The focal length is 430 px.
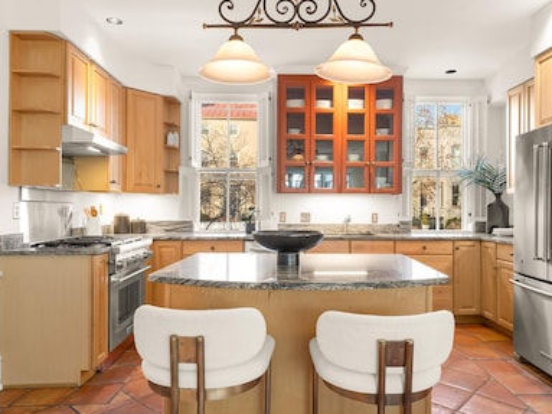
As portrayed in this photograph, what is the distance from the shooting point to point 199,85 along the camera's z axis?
207 inches

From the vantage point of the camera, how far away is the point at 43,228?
3.62m

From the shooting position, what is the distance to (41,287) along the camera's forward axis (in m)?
3.08

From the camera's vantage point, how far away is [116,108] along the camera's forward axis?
4383mm

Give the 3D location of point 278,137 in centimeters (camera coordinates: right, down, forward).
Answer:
(4, -76, 480)

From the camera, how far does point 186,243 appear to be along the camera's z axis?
4549 mm

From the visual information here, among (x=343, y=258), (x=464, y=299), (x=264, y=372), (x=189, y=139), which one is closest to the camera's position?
(x=264, y=372)

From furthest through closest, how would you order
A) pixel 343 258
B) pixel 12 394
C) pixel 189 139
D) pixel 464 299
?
1. pixel 189 139
2. pixel 464 299
3. pixel 12 394
4. pixel 343 258

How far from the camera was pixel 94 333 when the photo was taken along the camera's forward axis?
10.3 ft

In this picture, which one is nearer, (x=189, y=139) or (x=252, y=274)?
(x=252, y=274)

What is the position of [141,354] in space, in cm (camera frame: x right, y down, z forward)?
(-51, 56, 167)

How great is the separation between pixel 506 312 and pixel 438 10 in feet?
8.97

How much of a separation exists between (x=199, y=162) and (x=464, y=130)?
3272 millimetres

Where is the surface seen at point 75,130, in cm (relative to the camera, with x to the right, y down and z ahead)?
(-146, -56, 326)

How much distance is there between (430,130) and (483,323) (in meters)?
2.34

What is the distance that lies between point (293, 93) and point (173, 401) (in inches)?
151

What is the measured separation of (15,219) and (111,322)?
3.36 ft

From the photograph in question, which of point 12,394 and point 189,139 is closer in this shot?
point 12,394

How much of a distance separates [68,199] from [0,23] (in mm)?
1509

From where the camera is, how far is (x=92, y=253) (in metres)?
3.12

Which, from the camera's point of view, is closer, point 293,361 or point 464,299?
point 293,361

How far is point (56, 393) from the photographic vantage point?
2996mm

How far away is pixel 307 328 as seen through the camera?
2043 millimetres
